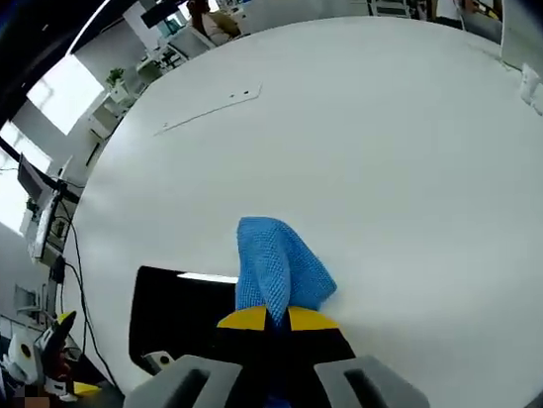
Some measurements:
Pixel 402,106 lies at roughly 10 inches from the camera.
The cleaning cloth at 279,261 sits 4 inches from the camera.
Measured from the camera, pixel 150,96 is 28 inches away.
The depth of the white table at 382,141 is 9 inches.
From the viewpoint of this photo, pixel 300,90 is 13 inches away.
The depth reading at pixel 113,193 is 16 inches.
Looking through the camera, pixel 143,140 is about 19 inches away.
